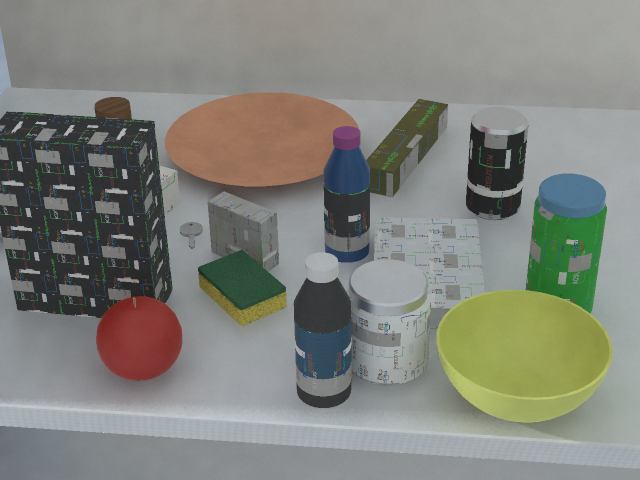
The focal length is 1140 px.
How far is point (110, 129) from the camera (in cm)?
112.3
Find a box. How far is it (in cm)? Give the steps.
Position in the image: (406, 146)
Endpoints: (389, 133), (422, 158)
Size in the image = √((422 − 389)² + (158 − 133)²) = 41 px
Actual size ≈ 5.3 cm
Depth = focal length × actual size ÷ size in the image = 1140 × 5.3 ÷ 41 = 147.4 cm
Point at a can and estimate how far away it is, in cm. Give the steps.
Position in the image: (496, 162)
Endpoints: (491, 219), (501, 107)
Size in the image = √((501 − 491)² + (219 − 107)²) = 112 px
Actual size ≈ 13.4 cm
Depth = focal length × actual size ÷ size in the image = 1140 × 13.4 ÷ 112 = 136.4 cm
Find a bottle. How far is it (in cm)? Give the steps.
Position in the image: (347, 198)
Endpoints: (347, 126), (347, 262)
Size in the image = 262 − 126 = 136 px
Actual size ≈ 15.9 cm
Depth = focal length × actual size ÷ size in the image = 1140 × 15.9 ÷ 136 = 133.3 cm
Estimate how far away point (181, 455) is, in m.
1.955
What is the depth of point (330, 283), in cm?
102.9
